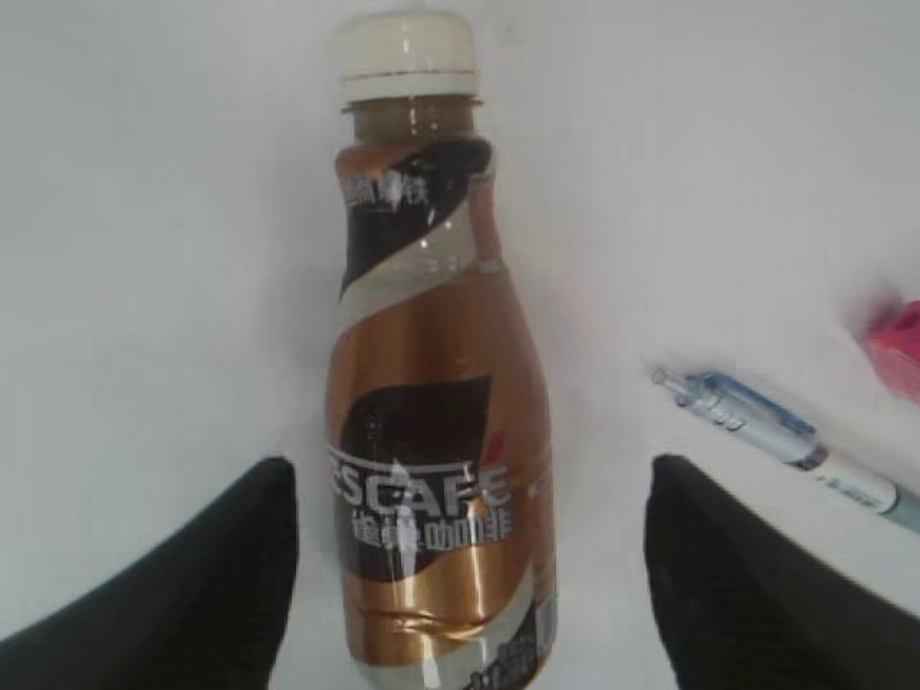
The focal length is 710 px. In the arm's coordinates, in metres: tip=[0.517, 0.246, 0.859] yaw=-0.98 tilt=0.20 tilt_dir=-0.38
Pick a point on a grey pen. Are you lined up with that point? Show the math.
Grey pen: at (710, 396)
Spot straight below the gripper: (445, 427)
Offset right in the image: about 0.089 m
Offset up in the image: about -0.015 m, ignoring height (the point only appears above the landing spot because of the viewpoint)
Image right, in the arm's axes = (cos(yaw), sin(yaw)) = (cos(-0.98), sin(-0.98)) = (0.557, -0.830)
Image up, in the arm's axes = (-sin(yaw), cos(yaw)) = (0.830, 0.557)
Move = offset right * image right + offset up * image up = 0.089 * (0.557, -0.830) + (-0.015) * (0.830, 0.557) = (0.037, -0.082) m
New position = tip + move = (0.517, 0.246) + (0.037, -0.082) = (0.554, 0.164) m
Length of the move = sqrt(0.037^2 + (-0.082)^2) = 0.090 m
Lined up (within 0.02 m)? 0.090 >= 0.02, so no
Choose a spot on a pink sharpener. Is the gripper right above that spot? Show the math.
Pink sharpener: at (896, 341)
Spot straight below the gripper: (445, 427)
Offset right in the image: about 0.139 m
Offset up in the image: about 0.003 m
Image right, in the arm's axes = (cos(yaw), sin(yaw)) = (cos(-0.98), sin(-0.98)) = (0.557, -0.830)
Image up, in the arm's axes = (-sin(yaw), cos(yaw)) = (0.830, 0.557)
Move = offset right * image right + offset up * image up = 0.139 * (0.557, -0.830) + 0.003 * (0.830, 0.557) = (0.080, -0.114) m
New position = tip + move = (0.517, 0.246) + (0.080, -0.114) = (0.597, 0.132) m
Length of the move = sqrt(0.080^2 + (-0.114)^2) = 0.139 m
Lined up (within 0.02 m)? 0.139 >= 0.02, so no
